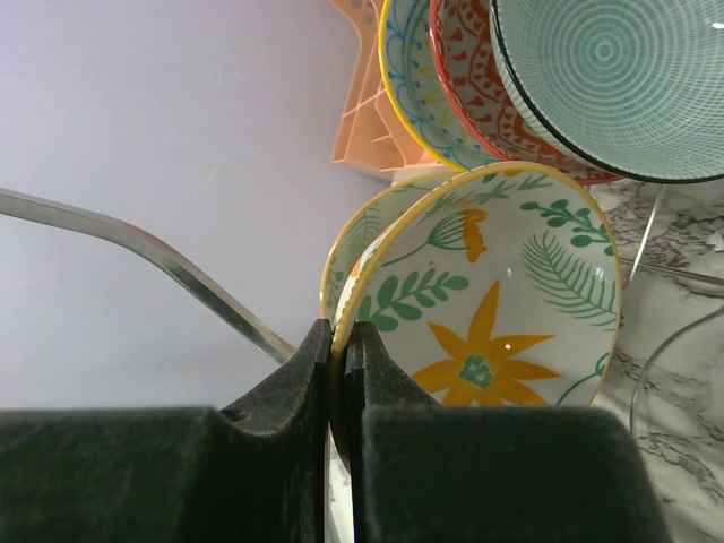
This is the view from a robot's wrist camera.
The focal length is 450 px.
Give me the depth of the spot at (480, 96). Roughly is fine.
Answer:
approximately 195mm
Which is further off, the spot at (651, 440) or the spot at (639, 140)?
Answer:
the spot at (651, 440)
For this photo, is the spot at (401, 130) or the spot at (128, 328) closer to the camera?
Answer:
the spot at (401, 130)
